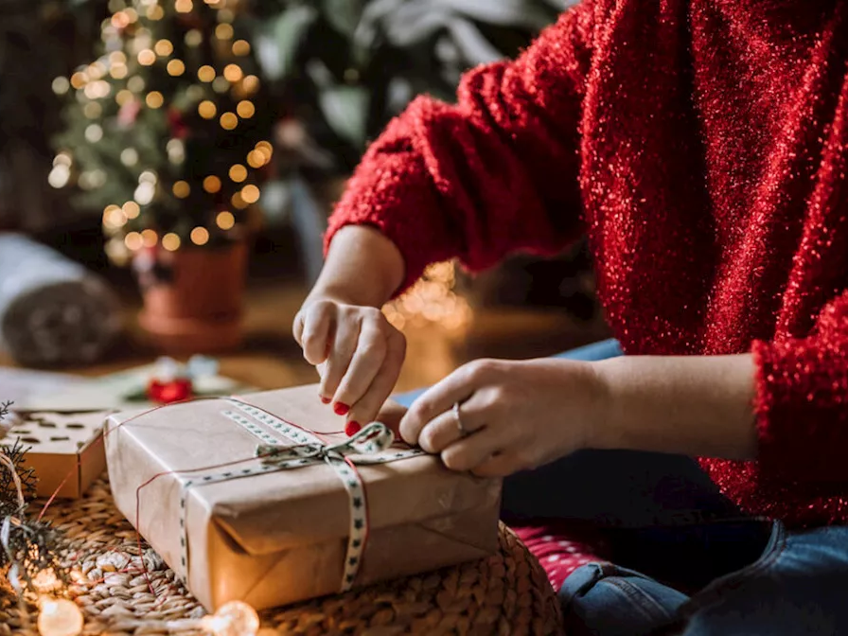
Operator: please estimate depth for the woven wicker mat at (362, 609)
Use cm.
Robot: About 117.7 cm from the camera.
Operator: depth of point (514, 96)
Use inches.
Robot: 56.0 in.
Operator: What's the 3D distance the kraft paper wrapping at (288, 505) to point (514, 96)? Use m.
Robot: Somewhere around 0.496 m.
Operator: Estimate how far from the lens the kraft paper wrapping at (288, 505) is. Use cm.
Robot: The kraft paper wrapping at (288, 505) sits about 112.7 cm away.
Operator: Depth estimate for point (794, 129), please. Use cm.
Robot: Looks like 118.5 cm.
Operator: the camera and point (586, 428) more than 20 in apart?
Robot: Yep
